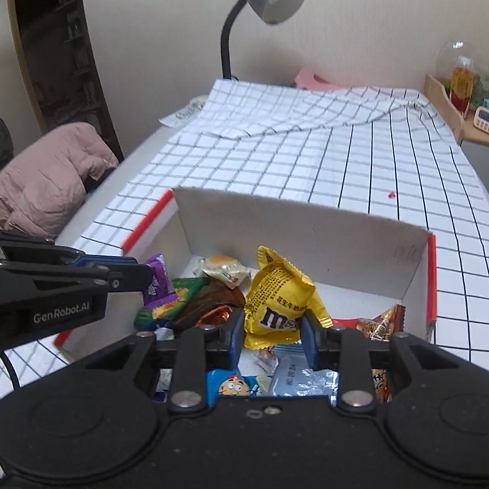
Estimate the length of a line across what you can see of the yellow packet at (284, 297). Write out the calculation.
Actual span ≈ 3.8 cm
Edges: (246, 297), (319, 297)
Span in pixels = 319 - 246 = 73 px
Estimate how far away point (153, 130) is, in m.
1.083
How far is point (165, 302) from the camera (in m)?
0.207
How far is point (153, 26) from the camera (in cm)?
74.7
